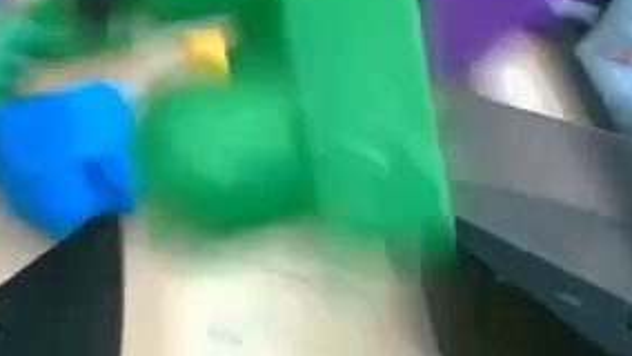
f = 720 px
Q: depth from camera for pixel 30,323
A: 0.069m or so.
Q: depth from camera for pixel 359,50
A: 0.093m or so.
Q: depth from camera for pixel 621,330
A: 0.075m or so.
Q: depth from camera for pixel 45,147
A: 0.274m or so.
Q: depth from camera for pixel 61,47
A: 0.340m or so.
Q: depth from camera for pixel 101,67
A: 0.357m or so.
